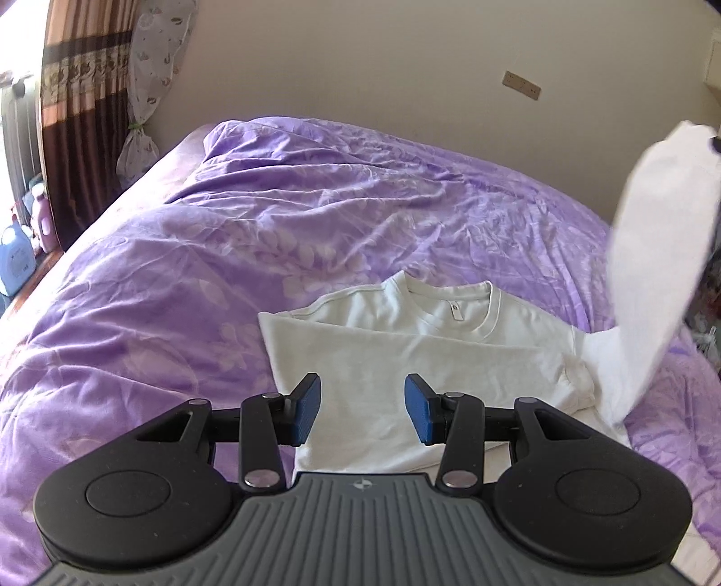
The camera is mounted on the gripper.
[request] How far from the camera would you say point (269, 260) is, in centimeters? Answer in a sentence.
[reply] The depth of point (269, 260) is 42.2 cm.
[request] Compare point (531, 395) with point (382, 171): which one is closer to the camera? Answer in a sentence.
[reply] Measured from the camera, the closer of point (531, 395) and point (382, 171) is point (531, 395).
[request] Which of the two, point (93, 171) or point (180, 350), is further from the camera? Answer in a sentence.
[reply] Of point (93, 171) and point (180, 350), the camera is farther from point (93, 171).
[request] Is point (90, 153) less than 200 cm away from where the picture was taken? (Y/N)
[reply] Y.
[request] At what distance from the camera does point (358, 298) appear, in centimeters? Answer in a sentence.
[reply] Point (358, 298) appears at a camera distance of 43.0 cm.
[request] Measure how far point (93, 171) and point (531, 395) are from each other. Report lengths in centimeters. Answer in a sentence.
[reply] Measured in 3D, the distance from point (93, 171) to point (531, 395) is 161.4 cm.
[request] Give an estimate of the distance between point (358, 298) and point (180, 350). Report lengths in centimeters. Answer in a sentence.
[reply] A straight line from point (358, 298) to point (180, 350) would be 22.9 cm long.
